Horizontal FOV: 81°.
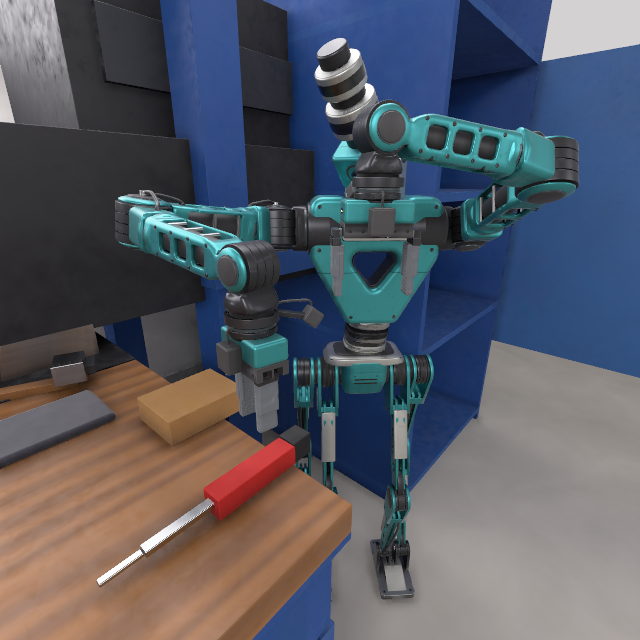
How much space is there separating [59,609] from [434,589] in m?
1.265

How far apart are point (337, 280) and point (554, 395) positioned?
251.0 centimetres

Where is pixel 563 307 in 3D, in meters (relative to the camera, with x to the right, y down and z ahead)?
(1.163, -0.060, 1.784)

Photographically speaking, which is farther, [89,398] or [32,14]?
[32,14]

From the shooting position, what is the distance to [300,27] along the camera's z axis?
1.310m

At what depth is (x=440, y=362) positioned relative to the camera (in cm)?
226.3

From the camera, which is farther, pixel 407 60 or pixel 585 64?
pixel 585 64

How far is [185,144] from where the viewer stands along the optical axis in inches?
40.83

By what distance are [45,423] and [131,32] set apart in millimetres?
982

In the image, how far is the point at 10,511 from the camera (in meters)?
0.523

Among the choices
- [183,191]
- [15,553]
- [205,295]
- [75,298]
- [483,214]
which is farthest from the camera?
[205,295]

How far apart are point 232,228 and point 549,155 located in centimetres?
55.2

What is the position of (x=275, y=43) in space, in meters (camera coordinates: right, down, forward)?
(-0.158, -0.980, 1.324)

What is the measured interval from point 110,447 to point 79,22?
1001 mm

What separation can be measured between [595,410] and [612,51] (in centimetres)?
189.4

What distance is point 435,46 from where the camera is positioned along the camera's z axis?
1041mm

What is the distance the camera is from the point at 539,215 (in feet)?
5.750

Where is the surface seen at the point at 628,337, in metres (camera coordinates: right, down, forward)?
(1.361, 0.077, 1.648)

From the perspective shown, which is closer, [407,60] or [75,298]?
[75,298]

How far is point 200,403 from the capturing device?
690mm

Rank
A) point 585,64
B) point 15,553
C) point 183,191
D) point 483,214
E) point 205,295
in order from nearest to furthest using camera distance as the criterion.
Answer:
point 15,553 < point 483,214 < point 183,191 < point 205,295 < point 585,64

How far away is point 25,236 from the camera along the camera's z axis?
82.0cm

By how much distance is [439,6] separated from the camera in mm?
1009
